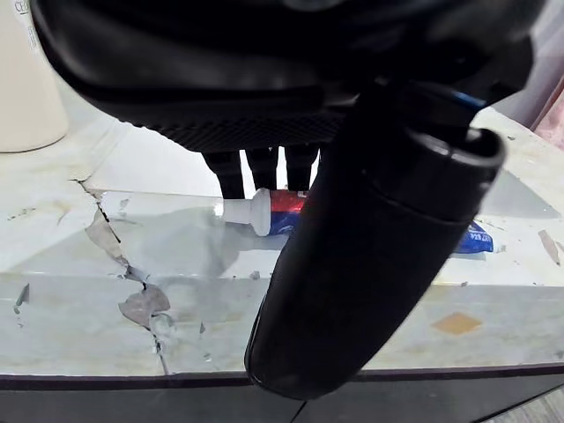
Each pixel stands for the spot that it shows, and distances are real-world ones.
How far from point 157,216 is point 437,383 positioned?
1.048ft

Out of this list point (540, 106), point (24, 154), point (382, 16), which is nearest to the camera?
point (382, 16)

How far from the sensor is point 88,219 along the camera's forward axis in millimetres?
158

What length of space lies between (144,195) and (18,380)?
0.195 m

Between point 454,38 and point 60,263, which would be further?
point 60,263

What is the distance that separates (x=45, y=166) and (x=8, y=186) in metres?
0.027

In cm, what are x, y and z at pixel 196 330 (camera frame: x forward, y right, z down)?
(18.0, -6.6, 7.1)

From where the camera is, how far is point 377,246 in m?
0.044

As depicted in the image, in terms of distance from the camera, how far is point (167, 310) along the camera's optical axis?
0.531 ft

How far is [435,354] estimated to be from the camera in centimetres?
23.7

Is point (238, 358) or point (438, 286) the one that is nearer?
point (438, 286)

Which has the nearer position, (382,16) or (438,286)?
(382,16)

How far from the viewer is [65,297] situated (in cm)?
14.6

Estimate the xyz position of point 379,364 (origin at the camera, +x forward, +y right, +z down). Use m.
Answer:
(0.245, 0.078, 0.129)

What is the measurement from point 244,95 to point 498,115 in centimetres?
63.7

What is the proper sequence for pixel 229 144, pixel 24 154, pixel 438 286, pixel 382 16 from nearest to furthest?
pixel 382 16, pixel 229 144, pixel 438 286, pixel 24 154

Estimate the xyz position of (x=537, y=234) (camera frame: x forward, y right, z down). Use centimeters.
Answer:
(22.3, 20.4, 0.9)

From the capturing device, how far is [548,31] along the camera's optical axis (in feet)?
1.672

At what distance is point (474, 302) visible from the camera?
18.2 cm

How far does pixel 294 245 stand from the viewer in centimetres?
5.5

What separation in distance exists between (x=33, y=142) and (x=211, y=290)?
20.0 centimetres

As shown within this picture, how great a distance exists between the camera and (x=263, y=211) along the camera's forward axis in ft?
0.454

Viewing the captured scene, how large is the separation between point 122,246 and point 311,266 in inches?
5.48
